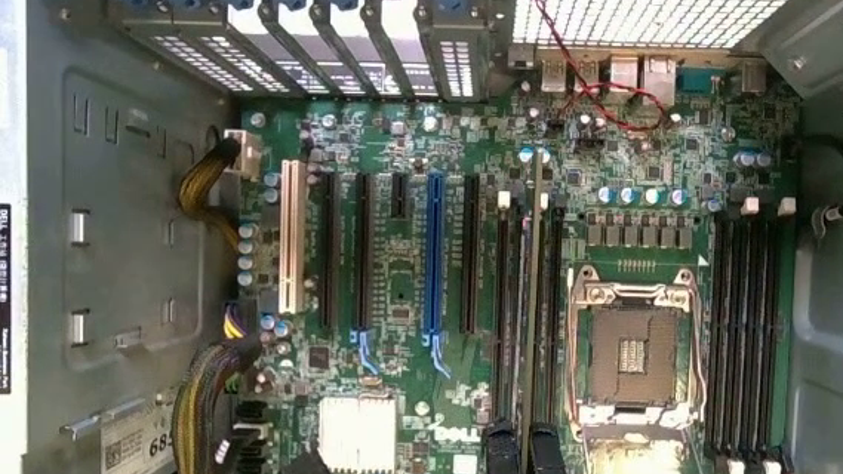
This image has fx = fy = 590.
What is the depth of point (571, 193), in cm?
33.5
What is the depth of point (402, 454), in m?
0.343
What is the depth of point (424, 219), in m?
0.337
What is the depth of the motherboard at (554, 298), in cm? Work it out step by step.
True span ≈ 31.3 cm
Edges: (240, 308), (790, 292)
Span in pixels = sqrt((790 - 240)^2 + (308 - 292)^2) = 550 px
Depth = focal length * true span / span in pixels = 590 * 31.3 / 550 = 33.6 cm
